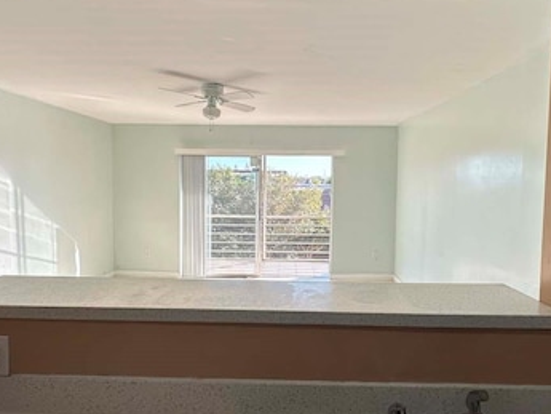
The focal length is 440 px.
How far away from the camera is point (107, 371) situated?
1.18m

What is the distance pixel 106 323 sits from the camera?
1.18 metres

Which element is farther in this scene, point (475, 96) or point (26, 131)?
point (26, 131)

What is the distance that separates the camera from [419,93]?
372 cm

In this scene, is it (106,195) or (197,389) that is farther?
(106,195)

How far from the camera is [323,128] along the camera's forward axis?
6.39 m

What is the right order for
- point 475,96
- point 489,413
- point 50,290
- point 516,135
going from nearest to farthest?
point 489,413
point 50,290
point 516,135
point 475,96

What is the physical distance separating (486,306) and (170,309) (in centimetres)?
86

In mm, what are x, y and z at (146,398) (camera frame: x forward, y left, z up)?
(1165, 339, -505)

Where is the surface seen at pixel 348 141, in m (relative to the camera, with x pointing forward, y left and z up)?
(6.39, -1.08, 0.96)

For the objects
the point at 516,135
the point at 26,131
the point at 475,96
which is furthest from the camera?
the point at 26,131

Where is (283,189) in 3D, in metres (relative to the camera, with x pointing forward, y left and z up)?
(6.69, -0.13, 0.27)

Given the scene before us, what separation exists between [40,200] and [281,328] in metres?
4.43

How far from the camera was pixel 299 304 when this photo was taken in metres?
1.22

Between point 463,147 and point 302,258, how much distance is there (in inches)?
144

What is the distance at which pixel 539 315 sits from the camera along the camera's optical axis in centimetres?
111

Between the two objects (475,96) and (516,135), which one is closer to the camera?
(516,135)

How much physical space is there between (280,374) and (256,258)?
18.7ft

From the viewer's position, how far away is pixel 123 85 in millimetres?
3660

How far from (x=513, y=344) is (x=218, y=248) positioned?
598 centimetres

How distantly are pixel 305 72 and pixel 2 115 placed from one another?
2.89 metres

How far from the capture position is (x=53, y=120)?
197 inches

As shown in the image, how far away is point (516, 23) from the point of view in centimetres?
195
